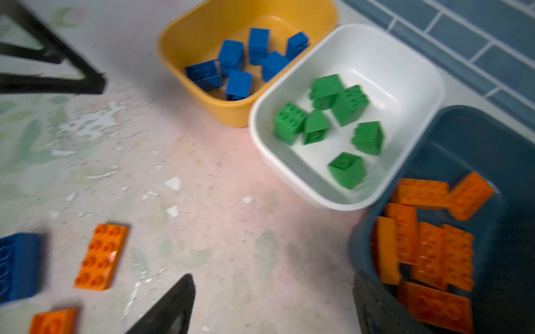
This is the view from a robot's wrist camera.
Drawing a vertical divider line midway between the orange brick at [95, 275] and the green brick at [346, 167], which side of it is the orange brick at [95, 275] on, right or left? left
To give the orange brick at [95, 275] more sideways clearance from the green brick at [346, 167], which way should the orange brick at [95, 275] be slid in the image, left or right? left
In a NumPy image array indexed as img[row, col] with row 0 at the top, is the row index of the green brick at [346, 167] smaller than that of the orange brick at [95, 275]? yes
